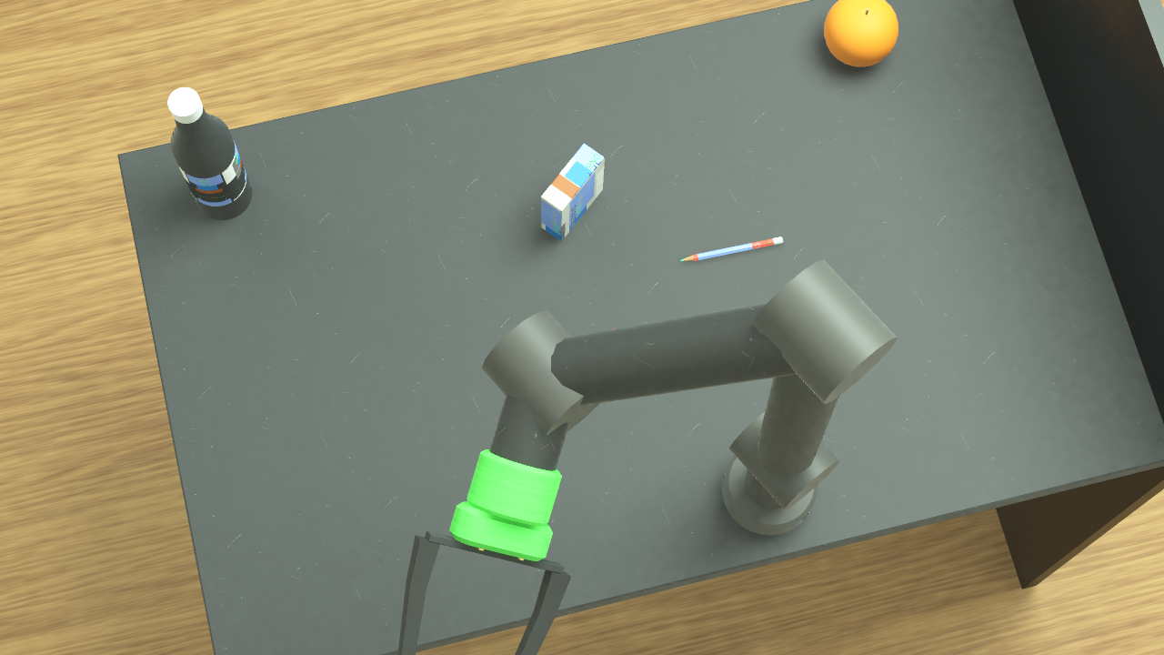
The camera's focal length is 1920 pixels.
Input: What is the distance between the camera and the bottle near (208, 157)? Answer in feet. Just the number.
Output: 6.2
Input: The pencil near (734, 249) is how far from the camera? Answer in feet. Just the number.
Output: 6.6
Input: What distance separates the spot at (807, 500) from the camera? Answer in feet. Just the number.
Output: 6.2
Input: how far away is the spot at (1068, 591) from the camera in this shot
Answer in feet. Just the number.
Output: 8.5
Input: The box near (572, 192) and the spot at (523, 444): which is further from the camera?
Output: box near (572, 192)
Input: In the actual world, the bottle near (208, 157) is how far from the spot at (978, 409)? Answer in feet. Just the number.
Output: 2.7
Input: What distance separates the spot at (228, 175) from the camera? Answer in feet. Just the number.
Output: 6.3
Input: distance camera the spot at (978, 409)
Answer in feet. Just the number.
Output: 6.4
